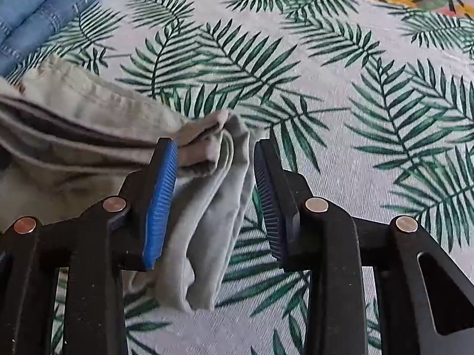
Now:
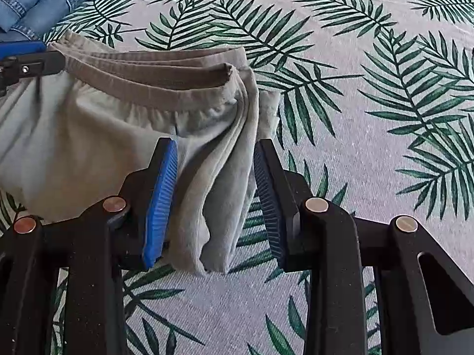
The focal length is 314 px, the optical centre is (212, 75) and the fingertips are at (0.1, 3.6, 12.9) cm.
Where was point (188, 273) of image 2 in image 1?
[175, 310]
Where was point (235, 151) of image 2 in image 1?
[221, 191]
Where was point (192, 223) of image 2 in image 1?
[178, 266]
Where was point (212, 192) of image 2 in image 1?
[196, 237]
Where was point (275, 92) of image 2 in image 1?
[260, 126]
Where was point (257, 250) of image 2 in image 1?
[241, 286]
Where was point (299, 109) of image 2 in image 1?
[284, 144]
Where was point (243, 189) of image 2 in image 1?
[228, 232]
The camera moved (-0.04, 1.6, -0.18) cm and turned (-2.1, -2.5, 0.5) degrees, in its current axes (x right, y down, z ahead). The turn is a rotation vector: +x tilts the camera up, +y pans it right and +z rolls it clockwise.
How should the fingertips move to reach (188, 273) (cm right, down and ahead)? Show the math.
Same point in image 1: (175, 310)
Lens distortion: too large to triangulate
Depth ≈ 13.9 cm
Right of the camera ≈ -1.2 cm
Down from the camera ≈ 10.4 cm
Offset = (right, down, depth) - fingertips = (-1.2, 10.4, 13.9) - (0.1, 3.6, 12.9) = (-1.3, 6.8, 1.0) cm
Between the fingers? no
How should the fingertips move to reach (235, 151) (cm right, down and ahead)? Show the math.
Same point in image 1: (221, 191)
Lens distortion: too large to triangulate
Depth ≈ 16.4 cm
Right of the camera = (x - centre x) · depth / focal length = (235 - 212) · 16.4 / 314 = 1.2 cm
Down from the camera = (y - centre y) · depth / focal length = (151 - 75) · 16.4 / 314 = 4.0 cm
Offset = (right, down, depth) - fingertips = (1.2, 4.0, 16.4) - (0.1, 3.6, 12.9) = (1.1, 0.4, 3.5) cm
Between the fingers? no
